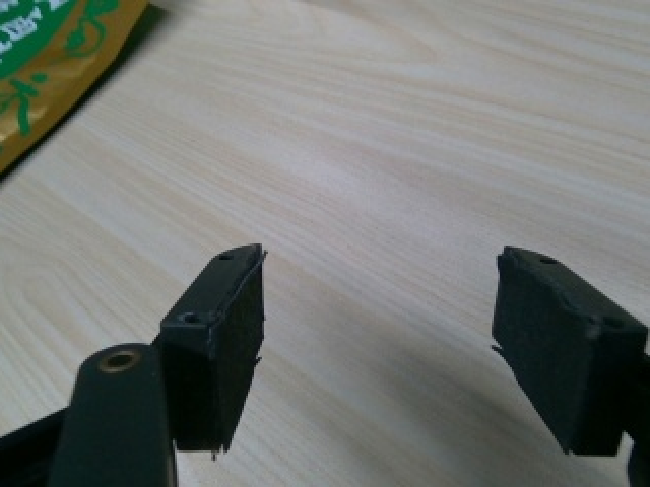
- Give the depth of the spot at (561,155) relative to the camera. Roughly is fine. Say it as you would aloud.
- Six inches
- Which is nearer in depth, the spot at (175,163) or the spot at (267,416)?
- The spot at (267,416)
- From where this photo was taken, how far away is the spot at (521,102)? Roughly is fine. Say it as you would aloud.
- Six inches
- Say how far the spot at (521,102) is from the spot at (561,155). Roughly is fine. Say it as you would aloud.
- One inch
